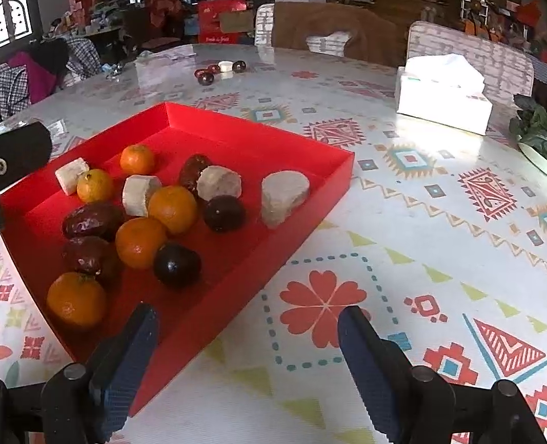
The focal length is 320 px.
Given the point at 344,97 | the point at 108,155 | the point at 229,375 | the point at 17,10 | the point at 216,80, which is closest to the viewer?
the point at 229,375

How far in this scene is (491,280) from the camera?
186mm

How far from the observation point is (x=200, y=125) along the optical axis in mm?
321

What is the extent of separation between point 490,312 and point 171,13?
12.450ft

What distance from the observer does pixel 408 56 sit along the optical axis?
2.513ft

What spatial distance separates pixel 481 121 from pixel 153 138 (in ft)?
1.416

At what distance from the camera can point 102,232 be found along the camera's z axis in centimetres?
19.8

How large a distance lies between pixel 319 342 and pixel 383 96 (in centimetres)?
42.5

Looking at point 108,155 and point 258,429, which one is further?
point 108,155

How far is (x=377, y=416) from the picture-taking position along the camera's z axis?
73mm

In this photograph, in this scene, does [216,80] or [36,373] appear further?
[216,80]

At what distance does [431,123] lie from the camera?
15.13 inches

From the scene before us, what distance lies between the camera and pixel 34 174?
9.10 inches

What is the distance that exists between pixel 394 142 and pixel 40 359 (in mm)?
382

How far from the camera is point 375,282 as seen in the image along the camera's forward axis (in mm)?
189

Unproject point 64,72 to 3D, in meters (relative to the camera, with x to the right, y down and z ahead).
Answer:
(-0.733, -0.544, 0.851)

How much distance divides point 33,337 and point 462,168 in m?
0.414

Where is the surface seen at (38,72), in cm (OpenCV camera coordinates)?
(-79.3, -52.6, 76.4)

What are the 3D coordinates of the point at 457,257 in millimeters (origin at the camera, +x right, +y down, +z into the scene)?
(137, 25, 204)

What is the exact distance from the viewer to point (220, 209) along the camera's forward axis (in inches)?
8.11

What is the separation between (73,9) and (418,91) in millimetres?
4549

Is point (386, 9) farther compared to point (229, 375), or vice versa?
point (386, 9)

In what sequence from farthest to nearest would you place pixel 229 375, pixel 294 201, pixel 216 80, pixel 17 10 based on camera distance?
pixel 17 10
pixel 216 80
pixel 294 201
pixel 229 375
